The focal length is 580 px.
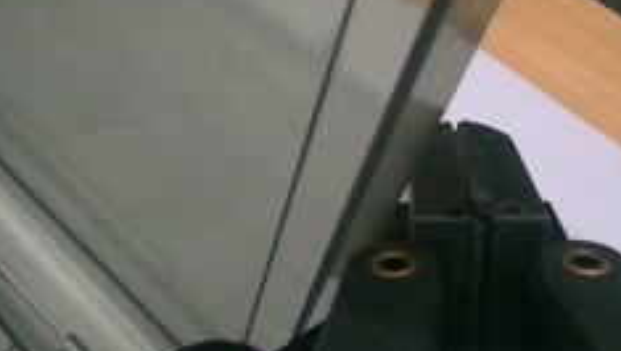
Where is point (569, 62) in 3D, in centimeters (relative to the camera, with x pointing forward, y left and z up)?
(25.9, -12.5, 5.5)

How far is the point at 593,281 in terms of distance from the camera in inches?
2.49

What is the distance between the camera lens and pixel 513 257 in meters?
0.076

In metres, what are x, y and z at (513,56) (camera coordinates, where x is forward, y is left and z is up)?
(0.260, -0.097, 0.057)

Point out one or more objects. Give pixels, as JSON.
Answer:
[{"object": "lid", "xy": [173, 17]}]

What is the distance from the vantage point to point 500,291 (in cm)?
7.7

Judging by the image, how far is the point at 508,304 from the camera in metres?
0.077

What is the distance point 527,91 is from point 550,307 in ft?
0.580

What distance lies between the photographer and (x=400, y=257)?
2.86 inches

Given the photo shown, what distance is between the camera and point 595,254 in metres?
0.068

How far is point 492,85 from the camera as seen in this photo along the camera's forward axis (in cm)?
22.4

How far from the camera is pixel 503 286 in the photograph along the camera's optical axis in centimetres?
7.7

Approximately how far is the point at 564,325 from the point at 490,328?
0.018m

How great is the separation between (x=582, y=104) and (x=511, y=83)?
0.048 meters
